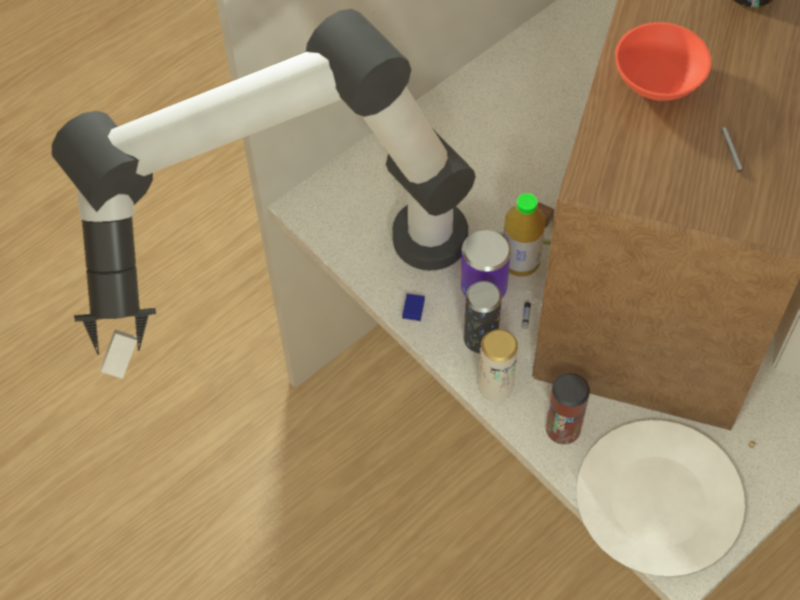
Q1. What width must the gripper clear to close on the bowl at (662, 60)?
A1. Around 0.12 metres, I'd say.

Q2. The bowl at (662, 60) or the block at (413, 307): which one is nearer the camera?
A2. The bowl sits closer.

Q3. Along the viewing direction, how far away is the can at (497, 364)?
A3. Roughly 1.94 metres.

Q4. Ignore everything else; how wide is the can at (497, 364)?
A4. Somewhere near 0.05 metres.

